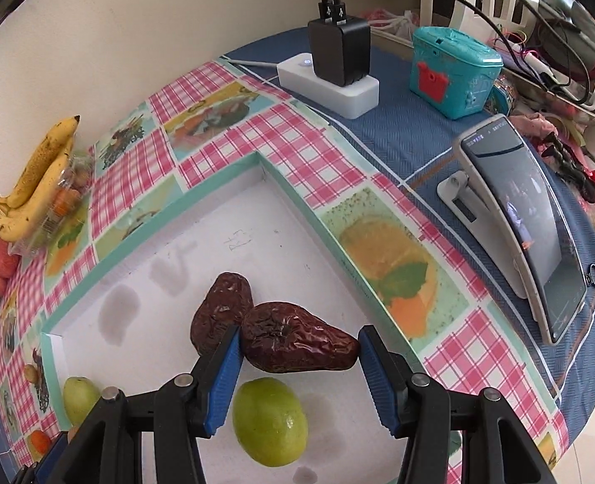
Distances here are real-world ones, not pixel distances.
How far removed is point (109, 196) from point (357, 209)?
10.40 inches

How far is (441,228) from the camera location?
16.5cm

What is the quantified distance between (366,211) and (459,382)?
0.439ft

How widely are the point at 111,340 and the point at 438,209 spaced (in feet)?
0.944

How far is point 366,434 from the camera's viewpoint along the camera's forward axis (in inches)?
4.56

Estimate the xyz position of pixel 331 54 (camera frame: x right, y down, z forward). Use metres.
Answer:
(0.029, -0.165, 0.180)

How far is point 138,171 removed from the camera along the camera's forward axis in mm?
236

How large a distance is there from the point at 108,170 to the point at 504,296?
0.448 m

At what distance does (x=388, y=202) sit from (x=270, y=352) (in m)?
0.135

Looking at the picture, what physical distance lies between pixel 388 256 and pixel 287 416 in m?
0.116

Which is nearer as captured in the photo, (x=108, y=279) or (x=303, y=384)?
(x=303, y=384)

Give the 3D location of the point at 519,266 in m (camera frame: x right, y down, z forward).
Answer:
(0.142, 0.011, 0.118)

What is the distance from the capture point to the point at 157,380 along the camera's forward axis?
0.483ft

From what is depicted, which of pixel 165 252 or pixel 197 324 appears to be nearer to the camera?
pixel 197 324

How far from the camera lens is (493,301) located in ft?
0.444

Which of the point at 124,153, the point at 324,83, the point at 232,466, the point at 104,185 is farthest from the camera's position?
the point at 124,153

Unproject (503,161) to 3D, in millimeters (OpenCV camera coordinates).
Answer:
(132, -56, 120)

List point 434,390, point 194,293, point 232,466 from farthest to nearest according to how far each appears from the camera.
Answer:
point 194,293 > point 232,466 > point 434,390

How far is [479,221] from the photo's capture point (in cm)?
15.8

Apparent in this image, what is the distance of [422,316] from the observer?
142 millimetres

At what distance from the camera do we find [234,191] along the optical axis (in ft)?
0.639

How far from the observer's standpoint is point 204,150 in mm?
224
